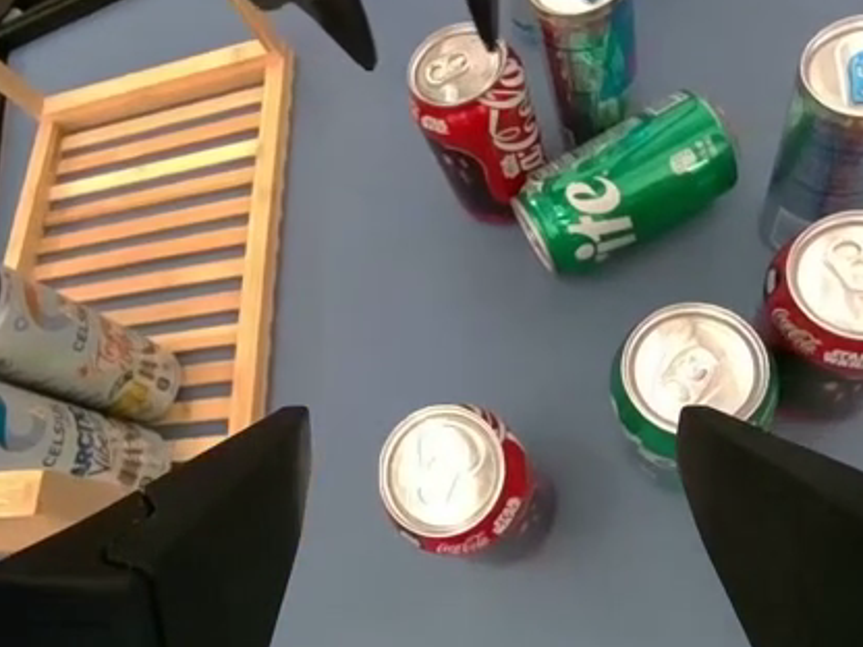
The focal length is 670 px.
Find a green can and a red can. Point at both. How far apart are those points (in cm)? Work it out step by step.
Green can: at (644, 177), depth ~ 37.0 cm
Red can: at (474, 115), depth ~ 34.7 cm
Offset in the image plane ~ 9.9 cm
Depth offset = 37.0 - 34.7 = 2.3 cm
Distance = sqrt(offset in the image plane**2 + depth offset**2) = sqrt(9.9**2 + 2.3**2) = 10.2 cm
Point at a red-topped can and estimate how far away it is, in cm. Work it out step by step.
Pixel: (463, 490)
Edges: (466, 405), (466, 556)
Apparent size = 556 - 405 = 151 px
Real size ~ 6.3 cm
Depth = focal length * real size / apparent size = 670 * 6.3 / 151 = 28.0 cm
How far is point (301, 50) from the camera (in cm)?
57.4
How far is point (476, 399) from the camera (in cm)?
41.7
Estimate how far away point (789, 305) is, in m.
0.268
